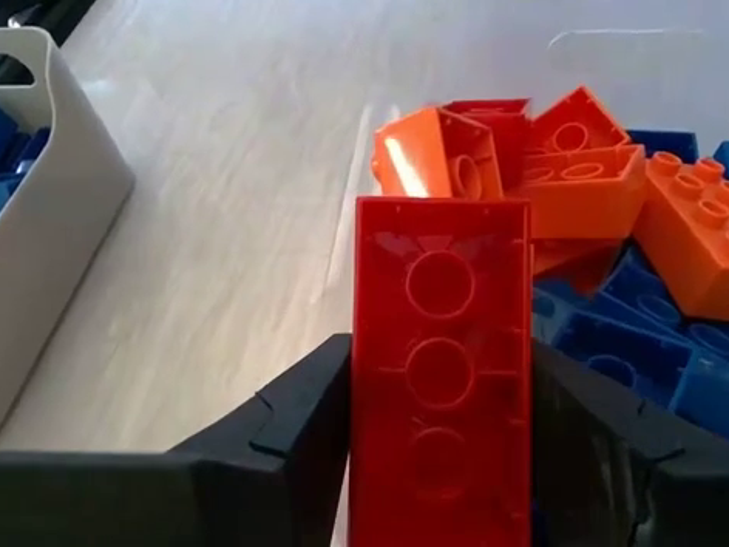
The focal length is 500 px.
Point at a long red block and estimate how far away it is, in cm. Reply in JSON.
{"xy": [442, 362], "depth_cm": 8.9}
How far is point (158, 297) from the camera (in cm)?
24.3
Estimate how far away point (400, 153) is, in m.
0.13
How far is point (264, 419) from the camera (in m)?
0.07
